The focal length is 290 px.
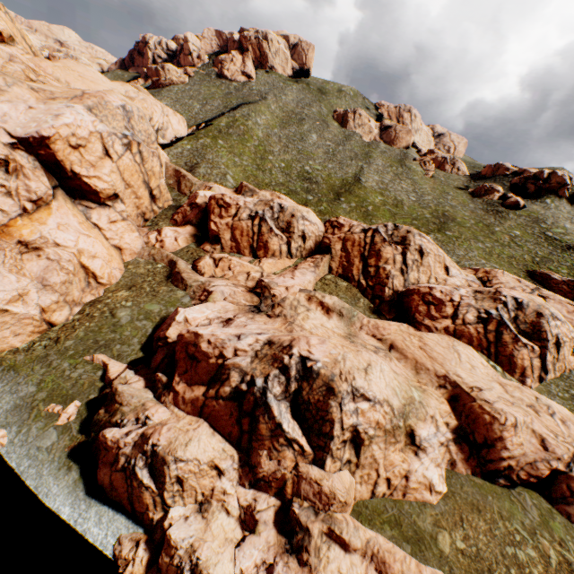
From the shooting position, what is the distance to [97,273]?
31578mm

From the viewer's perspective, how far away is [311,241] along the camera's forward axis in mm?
42406

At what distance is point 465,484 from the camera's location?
65.2ft

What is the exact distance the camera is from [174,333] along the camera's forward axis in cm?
2562

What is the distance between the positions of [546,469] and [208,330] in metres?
25.7

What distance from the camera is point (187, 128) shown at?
71.3m

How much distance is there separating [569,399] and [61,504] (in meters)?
41.6

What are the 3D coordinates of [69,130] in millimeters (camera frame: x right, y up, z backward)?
(-23172, 16675, -30578)

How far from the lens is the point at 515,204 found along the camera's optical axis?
61.0m

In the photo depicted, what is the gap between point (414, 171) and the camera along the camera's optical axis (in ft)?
240

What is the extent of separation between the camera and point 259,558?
598 inches

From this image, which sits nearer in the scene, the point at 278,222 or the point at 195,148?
the point at 278,222

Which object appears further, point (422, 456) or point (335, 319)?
point (335, 319)

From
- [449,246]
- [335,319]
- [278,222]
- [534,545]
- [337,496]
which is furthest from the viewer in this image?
[449,246]

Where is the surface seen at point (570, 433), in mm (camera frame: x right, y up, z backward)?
(21048, -10873, -21281)

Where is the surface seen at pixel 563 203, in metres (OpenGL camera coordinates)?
(60.65, 18.38, -62.91)

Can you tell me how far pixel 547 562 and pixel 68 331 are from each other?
3907cm

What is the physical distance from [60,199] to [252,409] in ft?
106

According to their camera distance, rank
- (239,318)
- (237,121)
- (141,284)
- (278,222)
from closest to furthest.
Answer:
(239,318) < (141,284) < (278,222) < (237,121)

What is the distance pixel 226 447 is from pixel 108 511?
24.5ft

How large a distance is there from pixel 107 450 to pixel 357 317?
81.0ft

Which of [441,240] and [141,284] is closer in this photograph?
[141,284]

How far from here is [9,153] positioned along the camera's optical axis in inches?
1109
